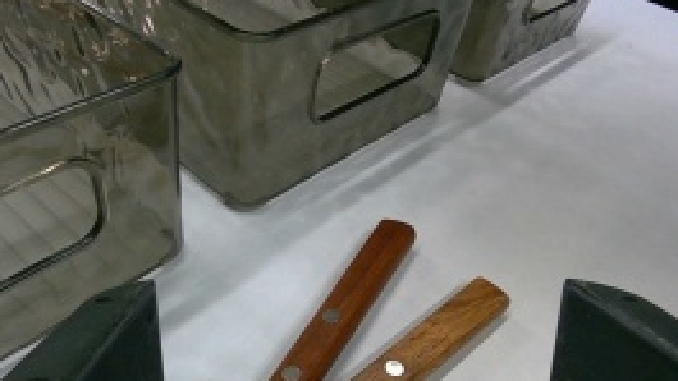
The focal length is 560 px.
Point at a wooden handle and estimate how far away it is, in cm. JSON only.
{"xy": [313, 356], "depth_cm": 17.3}
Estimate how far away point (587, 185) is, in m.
0.28
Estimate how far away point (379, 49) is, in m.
0.32
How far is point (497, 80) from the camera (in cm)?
34.4
